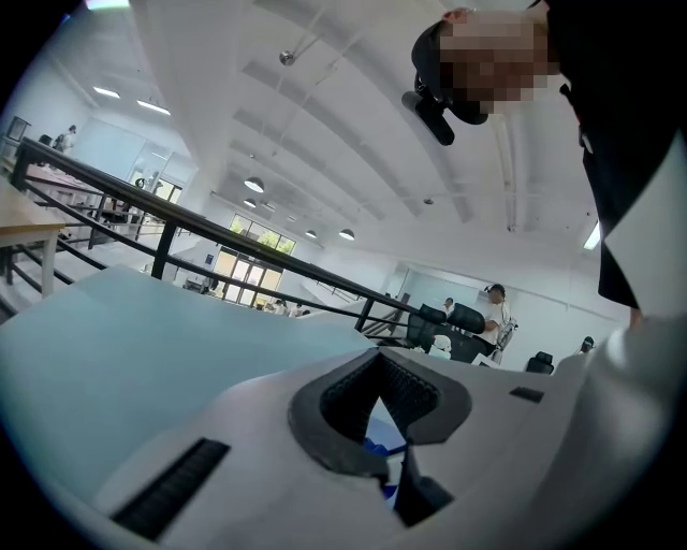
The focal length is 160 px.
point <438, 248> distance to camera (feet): 13.6
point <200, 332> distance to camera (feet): 1.0
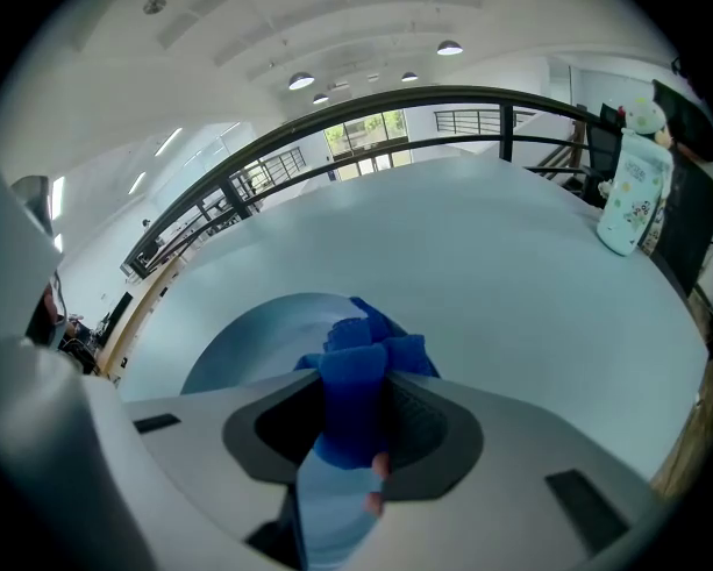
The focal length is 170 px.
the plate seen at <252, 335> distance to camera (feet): 0.6
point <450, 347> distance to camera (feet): 0.4
